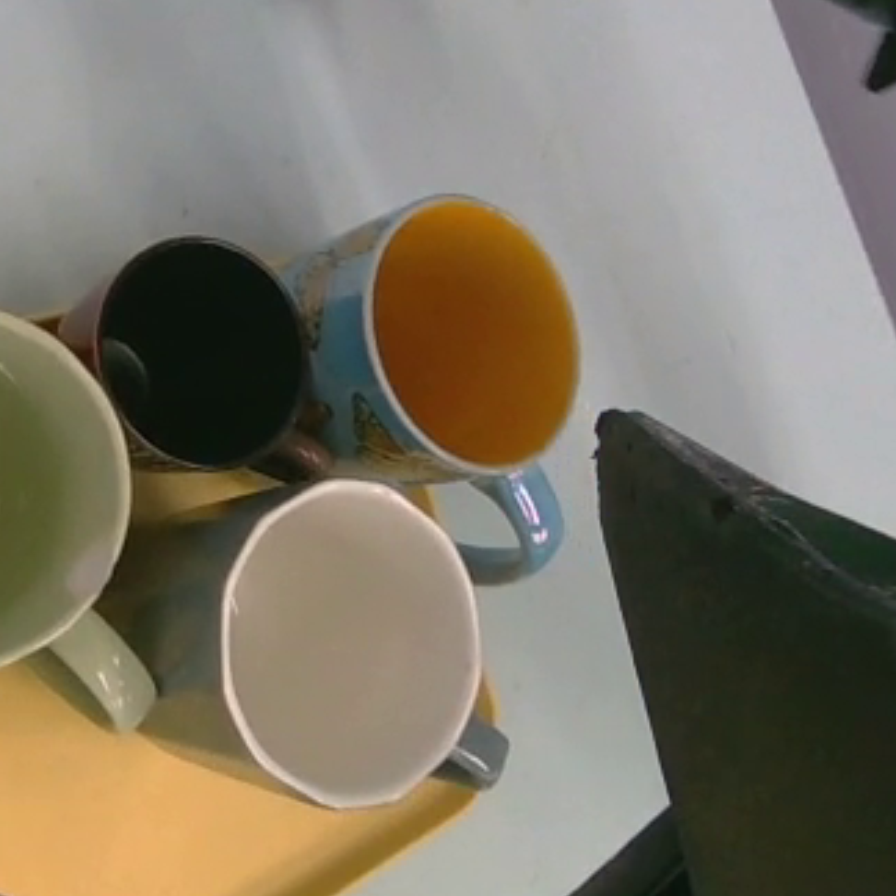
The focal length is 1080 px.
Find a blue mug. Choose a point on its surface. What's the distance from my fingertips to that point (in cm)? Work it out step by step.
Where the fingertips would meet: pixel (275, 433), depth ≈ 14.9 cm
Blue mug: pixel (435, 308), depth ≈ 36.8 cm
Ahead = object depth - fingertip depth = 36.8 - 14.9 = 21.9 cm
Right of the fingertips ≈ 5.2 cm
Down from the fingertips ≈ -1.6 cm
Straight-line distance = √(ahead² + right² + down²) = √(21.9² + 5.2² + (-1.6)²) = 22.6 cm
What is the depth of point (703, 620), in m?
0.11
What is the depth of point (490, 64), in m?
0.53
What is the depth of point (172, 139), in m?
0.42
